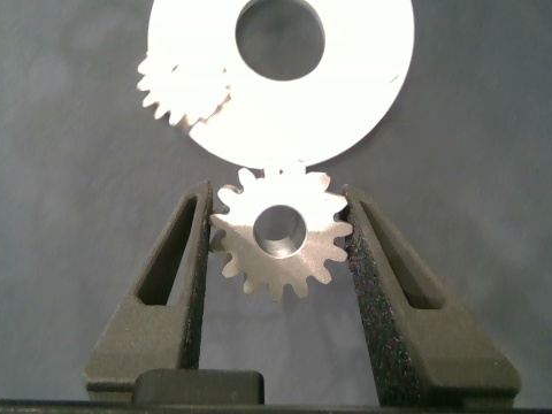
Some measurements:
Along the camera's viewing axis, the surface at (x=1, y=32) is 195 millimeters out.
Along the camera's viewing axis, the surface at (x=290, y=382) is 217 millimeters out.
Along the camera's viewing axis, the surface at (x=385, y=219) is 103 millimeters out.
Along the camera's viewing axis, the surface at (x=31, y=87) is 197 millimeters out.
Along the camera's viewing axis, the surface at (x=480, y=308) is 220 millimeters out.
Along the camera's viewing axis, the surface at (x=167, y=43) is 194 millimeters out.
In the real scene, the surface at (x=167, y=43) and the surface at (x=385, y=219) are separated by 155 millimeters, point to point.
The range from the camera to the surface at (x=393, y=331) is 79 millimeters.
